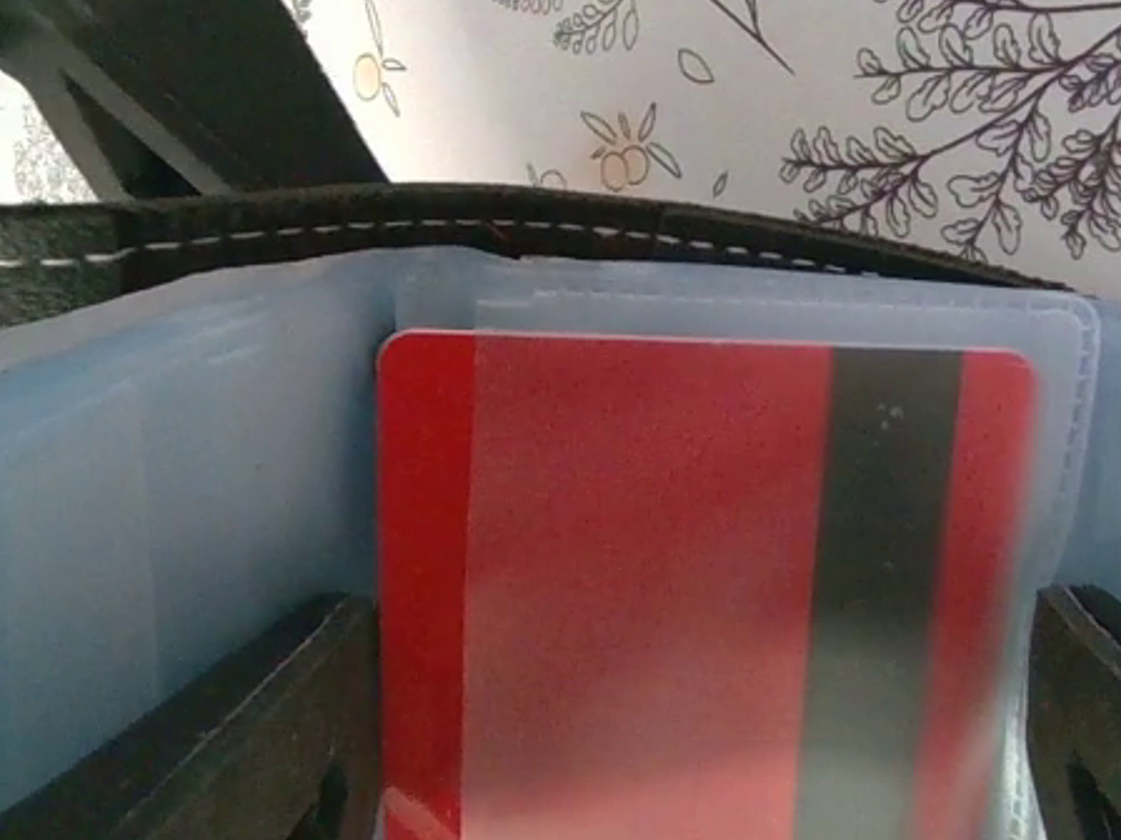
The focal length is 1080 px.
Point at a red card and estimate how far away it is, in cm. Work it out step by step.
Position in the image: (704, 523)
Edge pixels: (384, 596), (1009, 596)
Apparent span = 1009 − 384 = 625 px
Actual span ≈ 5.2 cm
Depth = focal length × actual span ÷ apparent span = 1080 × 5.2 ÷ 625 = 9.0 cm
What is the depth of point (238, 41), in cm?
9.1
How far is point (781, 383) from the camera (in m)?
0.09
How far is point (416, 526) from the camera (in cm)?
8.5
